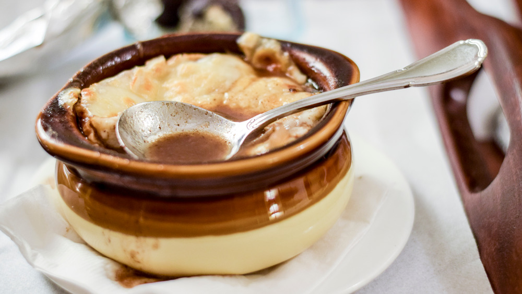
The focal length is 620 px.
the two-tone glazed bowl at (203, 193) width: 4.5 inches
